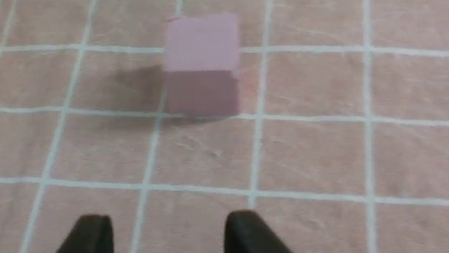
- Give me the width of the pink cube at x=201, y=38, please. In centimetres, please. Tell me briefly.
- The width across the pink cube at x=201, y=38 works out to 3.3 cm.
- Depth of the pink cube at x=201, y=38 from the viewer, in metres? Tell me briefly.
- The pink cube at x=201, y=38 sits 0.293 m from the camera.
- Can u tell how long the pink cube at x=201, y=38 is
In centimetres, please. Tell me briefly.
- The real-world length of the pink cube at x=201, y=38 comes to approximately 4.6 cm.
